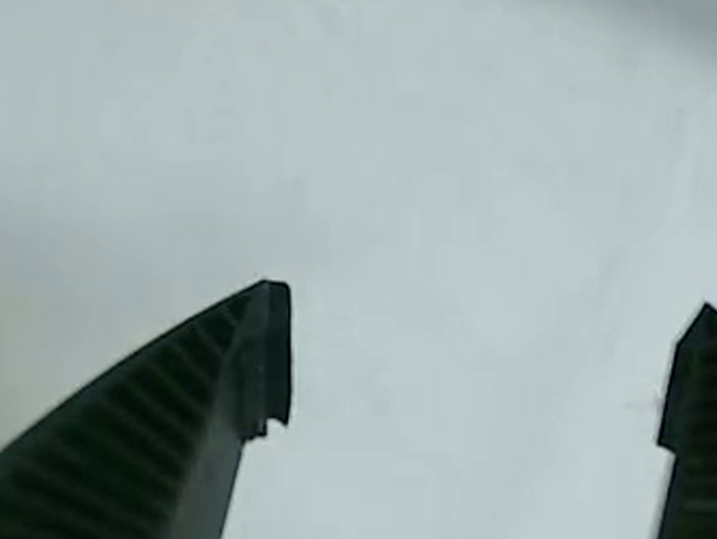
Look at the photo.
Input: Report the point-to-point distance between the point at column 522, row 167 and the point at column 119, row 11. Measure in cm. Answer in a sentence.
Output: distance from the point at column 522, row 167 to the point at column 119, row 11 is roughly 8.8 centimetres
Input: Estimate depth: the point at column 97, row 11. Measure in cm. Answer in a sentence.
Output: The point at column 97, row 11 is at a depth of 18.8 centimetres.
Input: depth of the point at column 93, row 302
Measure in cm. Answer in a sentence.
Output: The distance from the camera to the point at column 93, row 302 is 21.9 centimetres.
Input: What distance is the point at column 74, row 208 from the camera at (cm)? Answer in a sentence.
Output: The point at column 74, row 208 lies at roughly 20.8 centimetres from the camera.
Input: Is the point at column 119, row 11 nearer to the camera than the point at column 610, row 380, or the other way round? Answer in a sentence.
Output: Of the point at column 610, row 380 and the point at column 119, row 11, the shallower in depth is the point at column 119, row 11.
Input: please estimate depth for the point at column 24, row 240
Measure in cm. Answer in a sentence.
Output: The estimated depth of the point at column 24, row 240 from the camera is 21.2 centimetres.
